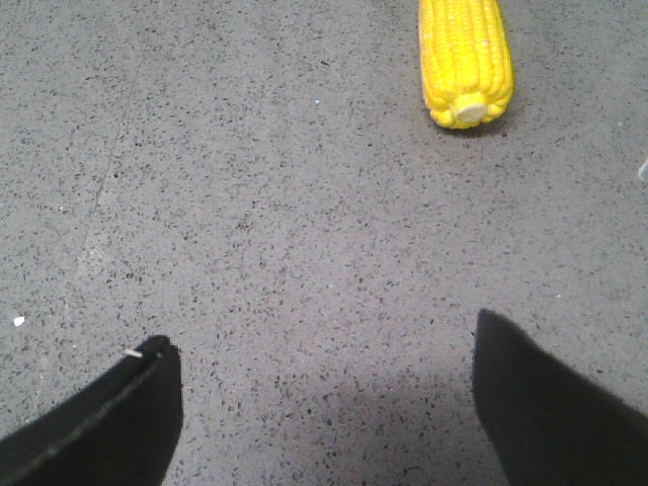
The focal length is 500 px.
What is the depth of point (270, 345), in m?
0.244
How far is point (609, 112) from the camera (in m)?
0.316
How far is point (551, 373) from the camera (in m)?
0.089
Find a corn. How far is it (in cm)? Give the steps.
Location: (467, 71)
Opposite edges: (422, 65), (510, 60)
Apparent span = √((510 - 422)² + (65 - 60)²) = 88 px
Actual span ≈ 4.9 cm
Depth = focal length × actual span / apparent span = 500 × 4.9 / 88 = 27.8 cm
